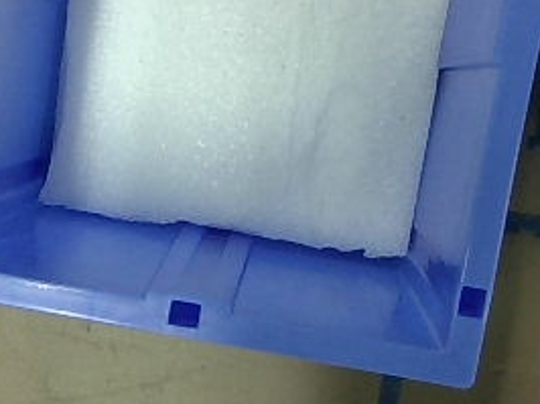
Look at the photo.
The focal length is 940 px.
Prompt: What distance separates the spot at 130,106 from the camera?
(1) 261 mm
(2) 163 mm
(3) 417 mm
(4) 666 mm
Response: (3) 417 mm

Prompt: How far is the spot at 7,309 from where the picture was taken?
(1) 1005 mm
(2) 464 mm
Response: (2) 464 mm

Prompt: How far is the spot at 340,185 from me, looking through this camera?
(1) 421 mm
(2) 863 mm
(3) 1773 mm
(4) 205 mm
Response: (1) 421 mm

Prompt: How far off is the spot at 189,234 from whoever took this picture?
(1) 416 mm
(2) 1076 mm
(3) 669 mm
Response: (1) 416 mm

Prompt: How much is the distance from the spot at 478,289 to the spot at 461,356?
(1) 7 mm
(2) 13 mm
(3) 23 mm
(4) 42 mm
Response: (3) 23 mm

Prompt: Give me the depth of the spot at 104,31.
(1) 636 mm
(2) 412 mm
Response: (2) 412 mm

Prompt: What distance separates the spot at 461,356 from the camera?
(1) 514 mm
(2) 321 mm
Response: (2) 321 mm

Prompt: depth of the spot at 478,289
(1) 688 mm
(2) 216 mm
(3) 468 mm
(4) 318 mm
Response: (4) 318 mm

